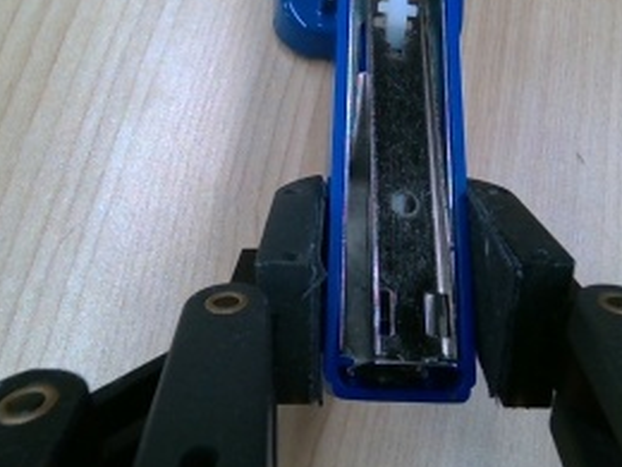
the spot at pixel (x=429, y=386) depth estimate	3.2 inches.
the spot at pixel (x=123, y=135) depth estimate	5.0 inches.
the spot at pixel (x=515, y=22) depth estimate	5.7 inches.
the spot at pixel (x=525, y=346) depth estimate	2.9 inches.
